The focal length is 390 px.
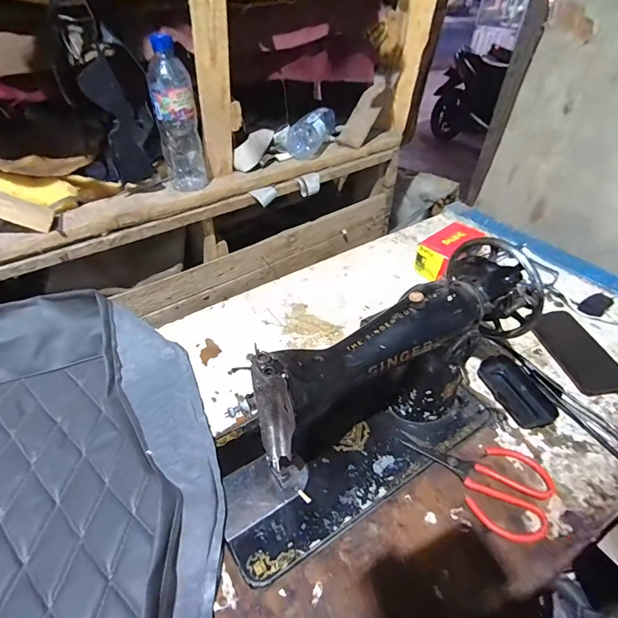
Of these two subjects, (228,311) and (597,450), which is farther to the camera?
(228,311)

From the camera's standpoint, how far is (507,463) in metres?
0.479

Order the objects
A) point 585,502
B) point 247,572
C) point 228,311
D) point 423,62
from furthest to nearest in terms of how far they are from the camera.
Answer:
point 423,62
point 228,311
point 585,502
point 247,572

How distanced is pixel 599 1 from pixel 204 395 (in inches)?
37.56

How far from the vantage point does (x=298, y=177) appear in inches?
31.06

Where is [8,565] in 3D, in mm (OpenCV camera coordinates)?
(-301, 256, 389)

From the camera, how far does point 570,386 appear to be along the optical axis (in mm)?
561

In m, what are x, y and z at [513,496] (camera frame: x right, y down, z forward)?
(0.232, 0.212, 0.446)

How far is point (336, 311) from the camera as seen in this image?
0.688m

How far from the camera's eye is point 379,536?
416mm

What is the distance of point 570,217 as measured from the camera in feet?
2.744

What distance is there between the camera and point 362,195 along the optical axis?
1.029 meters

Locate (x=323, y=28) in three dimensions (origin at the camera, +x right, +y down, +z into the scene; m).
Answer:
(0.027, -0.542, 0.757)

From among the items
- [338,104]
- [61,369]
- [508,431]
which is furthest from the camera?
[338,104]

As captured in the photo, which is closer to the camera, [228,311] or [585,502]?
[585,502]

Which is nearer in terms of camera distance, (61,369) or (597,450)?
(597,450)

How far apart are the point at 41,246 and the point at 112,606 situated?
1.560ft

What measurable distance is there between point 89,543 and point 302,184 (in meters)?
0.665

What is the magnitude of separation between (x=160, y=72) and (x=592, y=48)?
78.0cm

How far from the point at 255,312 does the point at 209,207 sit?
0.683 feet

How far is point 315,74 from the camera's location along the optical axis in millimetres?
799

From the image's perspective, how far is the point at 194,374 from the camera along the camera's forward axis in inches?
22.89

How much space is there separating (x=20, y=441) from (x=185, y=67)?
577mm
